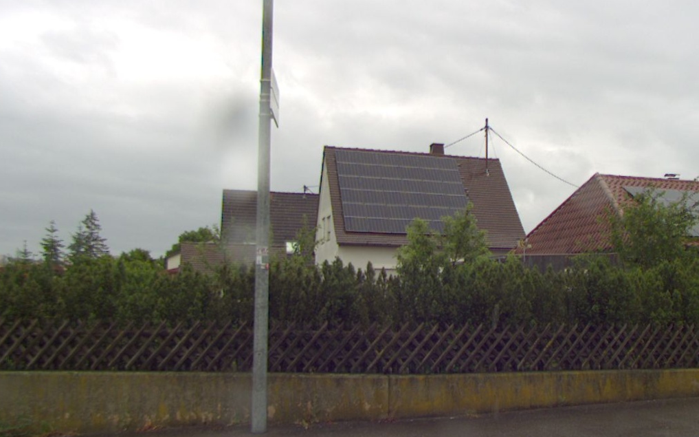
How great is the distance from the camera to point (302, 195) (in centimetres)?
5507

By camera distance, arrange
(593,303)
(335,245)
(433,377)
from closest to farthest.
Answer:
(433,377), (593,303), (335,245)

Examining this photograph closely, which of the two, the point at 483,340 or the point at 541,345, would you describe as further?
the point at 541,345

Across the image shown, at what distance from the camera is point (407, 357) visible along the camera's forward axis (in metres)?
8.06

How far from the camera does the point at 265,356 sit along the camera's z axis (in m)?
7.82

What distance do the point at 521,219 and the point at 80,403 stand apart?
2765cm

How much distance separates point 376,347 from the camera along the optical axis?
7.93m

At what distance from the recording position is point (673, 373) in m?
8.53

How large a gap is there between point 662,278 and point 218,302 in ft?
19.4

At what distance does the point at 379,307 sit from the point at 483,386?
154 centimetres

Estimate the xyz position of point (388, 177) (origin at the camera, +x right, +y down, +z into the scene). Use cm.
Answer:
(193, -188, 3322)

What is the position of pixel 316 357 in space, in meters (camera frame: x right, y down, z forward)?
(-0.38, 1.53, 7.79)

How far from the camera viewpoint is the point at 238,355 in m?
7.87

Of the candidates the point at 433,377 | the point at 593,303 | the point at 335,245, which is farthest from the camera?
the point at 335,245

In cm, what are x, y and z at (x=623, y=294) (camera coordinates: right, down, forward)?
(350, 93, 845)

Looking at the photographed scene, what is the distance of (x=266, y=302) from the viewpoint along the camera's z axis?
8324 mm

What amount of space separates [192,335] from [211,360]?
0.36 metres

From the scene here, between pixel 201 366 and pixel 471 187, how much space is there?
89.6 ft

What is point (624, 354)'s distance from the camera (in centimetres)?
874

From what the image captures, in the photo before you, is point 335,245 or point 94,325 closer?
point 94,325

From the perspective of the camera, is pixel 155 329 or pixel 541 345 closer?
pixel 155 329

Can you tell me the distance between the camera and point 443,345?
317 inches

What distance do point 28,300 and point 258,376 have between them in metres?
2.95
